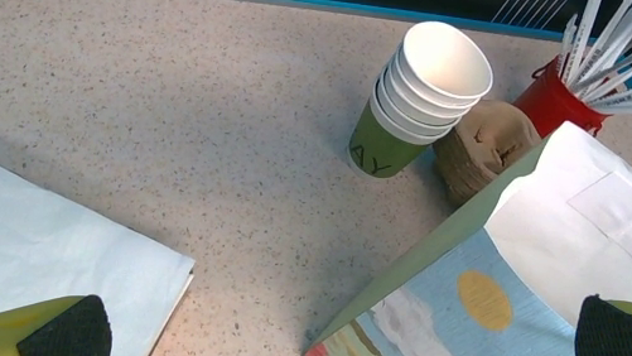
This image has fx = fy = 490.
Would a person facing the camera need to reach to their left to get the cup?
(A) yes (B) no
(A)
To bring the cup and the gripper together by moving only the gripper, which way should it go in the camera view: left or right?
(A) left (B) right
(B)
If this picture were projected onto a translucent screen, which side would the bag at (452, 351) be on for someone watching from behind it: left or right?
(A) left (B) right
(A)
